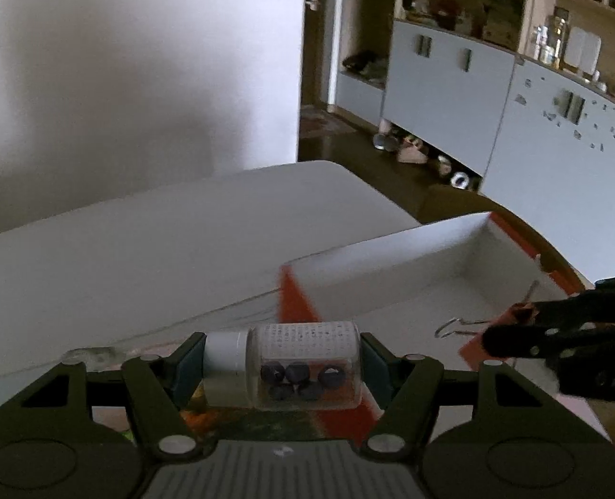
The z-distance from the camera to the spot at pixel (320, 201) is 23.4 in.
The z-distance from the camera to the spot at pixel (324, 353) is 4.8 in.
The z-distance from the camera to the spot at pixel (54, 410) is 2.2 in.
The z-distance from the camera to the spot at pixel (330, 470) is 2.1 in.
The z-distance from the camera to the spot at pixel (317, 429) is 11.0 in.
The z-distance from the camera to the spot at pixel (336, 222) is 21.8 in.
